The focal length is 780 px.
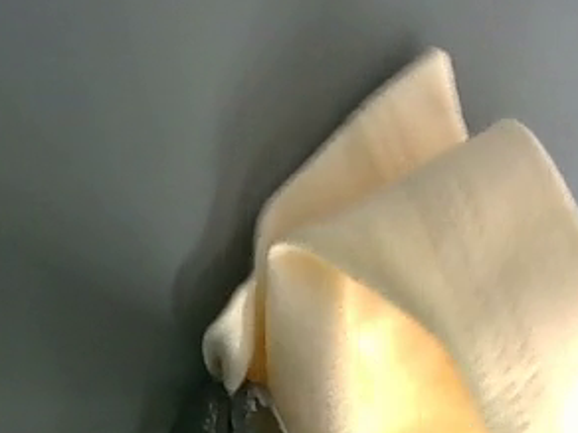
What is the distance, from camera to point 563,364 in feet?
0.456

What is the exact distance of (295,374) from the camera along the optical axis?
0.135m

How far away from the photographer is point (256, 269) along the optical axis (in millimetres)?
138

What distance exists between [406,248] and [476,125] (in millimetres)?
44

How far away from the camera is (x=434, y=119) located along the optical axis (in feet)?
0.488

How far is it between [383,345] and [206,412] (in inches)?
1.60

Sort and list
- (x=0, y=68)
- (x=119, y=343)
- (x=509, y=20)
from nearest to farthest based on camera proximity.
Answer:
(x=0, y=68) < (x=119, y=343) < (x=509, y=20)

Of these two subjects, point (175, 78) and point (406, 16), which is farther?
point (406, 16)

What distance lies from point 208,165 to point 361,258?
0.030m

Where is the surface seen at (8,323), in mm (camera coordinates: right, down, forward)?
(-44, 17, 117)

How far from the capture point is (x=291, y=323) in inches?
5.33

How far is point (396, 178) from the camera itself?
5.61 inches

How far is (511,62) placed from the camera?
0.167m

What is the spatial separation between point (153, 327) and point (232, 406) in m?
0.020

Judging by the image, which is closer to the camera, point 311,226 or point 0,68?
point 0,68

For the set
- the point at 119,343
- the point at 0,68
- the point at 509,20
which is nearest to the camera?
the point at 0,68

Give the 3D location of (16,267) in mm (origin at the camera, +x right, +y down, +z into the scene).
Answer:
(-42, 8, 115)

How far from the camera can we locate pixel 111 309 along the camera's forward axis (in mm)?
127

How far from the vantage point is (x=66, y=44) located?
0.361 ft

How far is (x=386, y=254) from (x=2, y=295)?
0.209 feet

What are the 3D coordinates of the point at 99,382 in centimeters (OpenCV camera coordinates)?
(-3.3, 2.9, 13.0)

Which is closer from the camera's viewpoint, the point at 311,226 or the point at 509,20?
the point at 311,226

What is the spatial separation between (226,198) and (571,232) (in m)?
0.063
